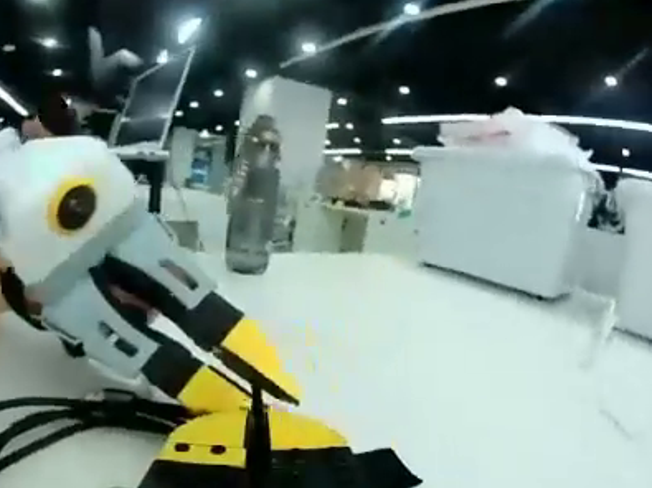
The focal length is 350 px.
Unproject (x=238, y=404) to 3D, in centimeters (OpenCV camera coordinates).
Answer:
(-3.6, 7.1, 13.9)

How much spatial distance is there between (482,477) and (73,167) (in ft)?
0.848

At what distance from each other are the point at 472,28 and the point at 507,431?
13.286 ft

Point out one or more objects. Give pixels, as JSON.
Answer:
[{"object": "matte black strap", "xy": [360, 472]}]

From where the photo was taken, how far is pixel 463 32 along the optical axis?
10.345ft

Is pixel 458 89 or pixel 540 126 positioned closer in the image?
pixel 540 126

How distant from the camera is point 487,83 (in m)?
4.068

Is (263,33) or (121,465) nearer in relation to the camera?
(121,465)

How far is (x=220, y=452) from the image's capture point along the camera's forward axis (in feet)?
0.242

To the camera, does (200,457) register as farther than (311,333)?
No

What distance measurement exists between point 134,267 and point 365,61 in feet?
16.189

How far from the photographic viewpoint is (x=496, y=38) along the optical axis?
3.073 meters

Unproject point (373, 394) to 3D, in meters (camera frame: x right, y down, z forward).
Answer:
(0.037, 0.108, 0.235)

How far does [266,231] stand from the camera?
53.6 cm

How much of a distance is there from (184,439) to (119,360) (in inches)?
3.34

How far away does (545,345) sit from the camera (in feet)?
1.187

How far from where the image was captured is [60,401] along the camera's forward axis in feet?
0.445

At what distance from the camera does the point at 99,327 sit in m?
0.141
